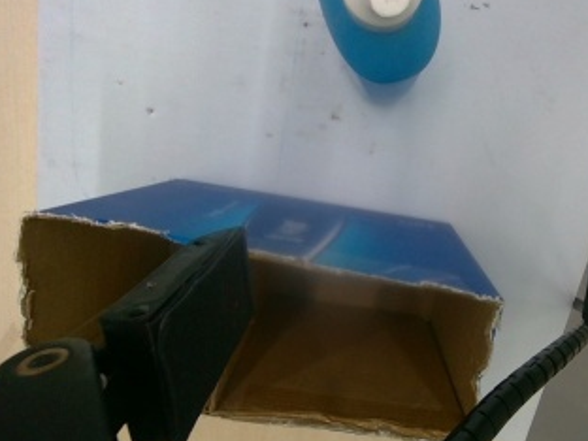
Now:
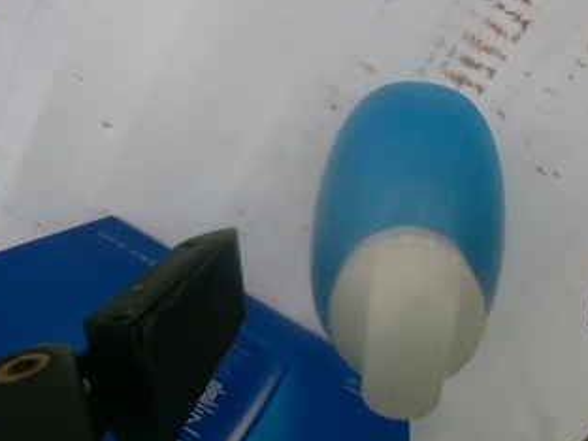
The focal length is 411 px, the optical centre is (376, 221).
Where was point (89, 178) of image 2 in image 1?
[151, 156]
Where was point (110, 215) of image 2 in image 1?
[174, 179]
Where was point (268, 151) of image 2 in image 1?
[272, 79]
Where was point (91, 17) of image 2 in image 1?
[112, 34]
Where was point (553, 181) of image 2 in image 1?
[486, 11]
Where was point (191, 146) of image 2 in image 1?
[215, 99]
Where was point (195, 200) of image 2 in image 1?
[233, 140]
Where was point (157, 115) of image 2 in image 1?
[183, 86]
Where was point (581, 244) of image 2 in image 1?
[529, 51]
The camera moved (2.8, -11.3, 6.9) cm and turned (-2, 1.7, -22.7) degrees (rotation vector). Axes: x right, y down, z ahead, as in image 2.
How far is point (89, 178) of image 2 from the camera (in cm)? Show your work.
Match in image 1: (151, 156)
Lens distortion: small
Corrected for the turn = (151, 156) rotated by (2, -1.7, 22.7) degrees = (180, 54)
Shift in y = 54 − 178 = -124 px
Pixels from centre = 54 − 221 = -167 px
Depth = (focal length × move down − pixels from centre × move ahead) ÷ shift = (411 × (-11.3) − (-167) × 6.9) ÷ (-124) = (-4644.3 − (-1152.3)) ÷ (-124) = -3492 ÷ (-124) = 28.2 cm
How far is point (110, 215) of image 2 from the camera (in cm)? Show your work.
Match in image 1: (174, 179)
Lens distortion: small
Corrected for the turn = (174, 179) rotated by (2, -1.7, 22.7) degrees = (193, 85)
Shift in y = 85 − 215 = -130 px
Pixels from centre = 85 − 221 = -136 px
Depth = (focal length × move down − pixels from centre × move ahead) ÷ shift = (411 × (-11.3) − (-136) × 6.9) ÷ (-130) = (-4644.3 − (-938.4)) ÷ (-130) = -3705.9 ÷ (-130) = 28.5 cm
